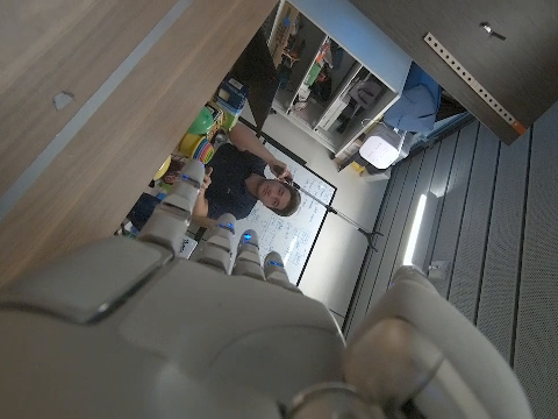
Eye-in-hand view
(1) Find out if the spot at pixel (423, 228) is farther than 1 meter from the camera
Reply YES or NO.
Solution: YES
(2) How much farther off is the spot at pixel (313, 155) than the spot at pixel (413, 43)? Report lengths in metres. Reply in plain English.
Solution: 1.06 meters farther.
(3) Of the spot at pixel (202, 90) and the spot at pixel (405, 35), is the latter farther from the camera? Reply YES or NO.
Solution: YES
